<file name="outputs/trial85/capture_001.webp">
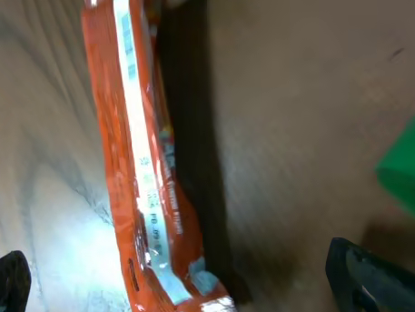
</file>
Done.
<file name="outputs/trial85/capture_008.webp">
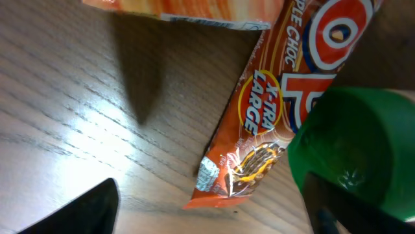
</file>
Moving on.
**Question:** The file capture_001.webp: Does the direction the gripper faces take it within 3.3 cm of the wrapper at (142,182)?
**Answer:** yes

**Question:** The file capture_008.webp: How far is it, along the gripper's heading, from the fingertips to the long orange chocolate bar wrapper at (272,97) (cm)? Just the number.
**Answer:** 2.8

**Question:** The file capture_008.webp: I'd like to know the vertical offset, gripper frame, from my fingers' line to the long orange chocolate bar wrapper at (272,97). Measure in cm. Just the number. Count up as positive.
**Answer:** 3.6

